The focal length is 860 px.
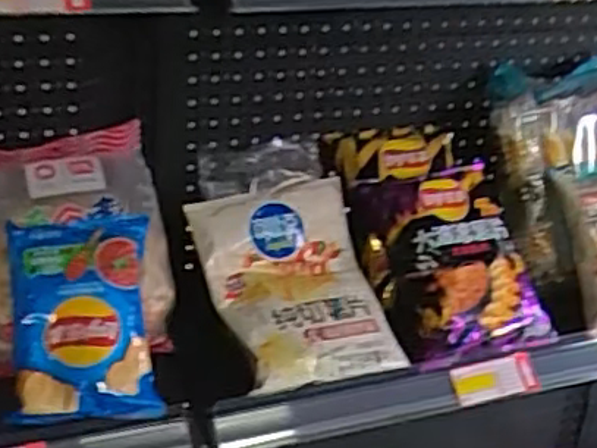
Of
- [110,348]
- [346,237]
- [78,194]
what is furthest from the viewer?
[346,237]

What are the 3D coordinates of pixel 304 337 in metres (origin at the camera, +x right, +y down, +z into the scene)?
(0.005, 0.108, 0.830)

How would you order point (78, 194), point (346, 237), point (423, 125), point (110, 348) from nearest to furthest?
point (110, 348)
point (78, 194)
point (346, 237)
point (423, 125)

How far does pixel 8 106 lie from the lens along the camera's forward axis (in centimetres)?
82.5

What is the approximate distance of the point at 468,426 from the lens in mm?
1276

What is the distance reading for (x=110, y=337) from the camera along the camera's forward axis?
75.8 centimetres

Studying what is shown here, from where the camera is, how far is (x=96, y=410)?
752 millimetres

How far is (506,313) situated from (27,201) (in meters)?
0.494

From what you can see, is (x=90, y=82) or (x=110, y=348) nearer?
(x=110, y=348)

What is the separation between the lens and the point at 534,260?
38.51 inches

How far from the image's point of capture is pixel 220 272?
86.9cm

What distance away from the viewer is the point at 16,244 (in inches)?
31.04

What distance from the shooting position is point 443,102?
3.346 feet

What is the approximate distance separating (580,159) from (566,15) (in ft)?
0.571

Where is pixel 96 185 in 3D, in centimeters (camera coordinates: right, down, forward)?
(-19.9, -3.7, 84.0)

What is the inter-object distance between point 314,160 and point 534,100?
26.5cm

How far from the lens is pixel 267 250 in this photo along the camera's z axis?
0.894 metres

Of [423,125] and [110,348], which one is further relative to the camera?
[423,125]

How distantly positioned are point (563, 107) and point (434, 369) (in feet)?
1.191

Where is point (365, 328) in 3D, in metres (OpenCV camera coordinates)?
(0.067, 0.103, 0.859)

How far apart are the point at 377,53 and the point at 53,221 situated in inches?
15.63

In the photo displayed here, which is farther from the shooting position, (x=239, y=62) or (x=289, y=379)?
(x=239, y=62)

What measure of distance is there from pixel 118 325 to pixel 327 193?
0.283 m
